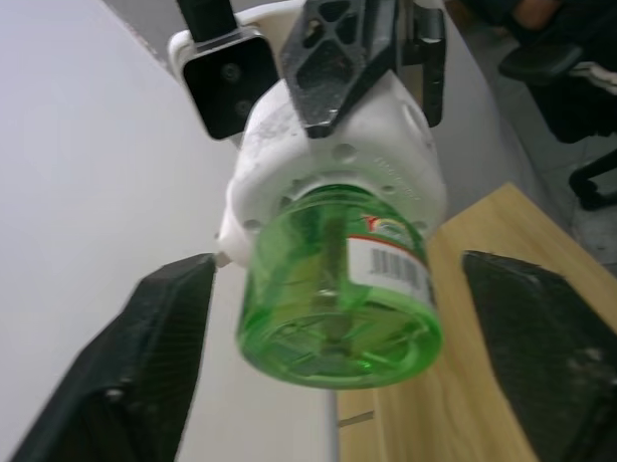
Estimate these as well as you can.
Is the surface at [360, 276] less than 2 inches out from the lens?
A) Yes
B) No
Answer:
B
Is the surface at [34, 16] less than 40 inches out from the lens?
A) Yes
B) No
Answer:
A
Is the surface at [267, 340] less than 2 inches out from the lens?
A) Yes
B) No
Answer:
B
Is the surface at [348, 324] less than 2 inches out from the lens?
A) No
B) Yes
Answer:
A
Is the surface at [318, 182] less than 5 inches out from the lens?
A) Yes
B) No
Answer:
A
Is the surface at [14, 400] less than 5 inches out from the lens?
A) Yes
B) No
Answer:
B
